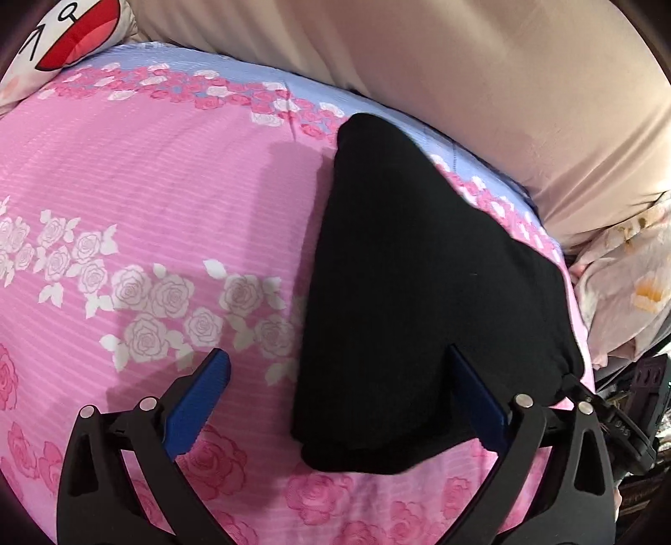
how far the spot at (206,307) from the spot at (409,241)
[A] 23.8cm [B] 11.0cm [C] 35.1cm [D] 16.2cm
[B] 11.0cm
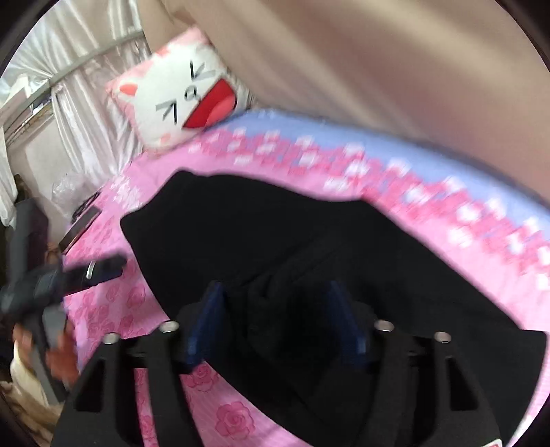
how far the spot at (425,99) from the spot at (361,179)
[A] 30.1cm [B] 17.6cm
[B] 17.6cm
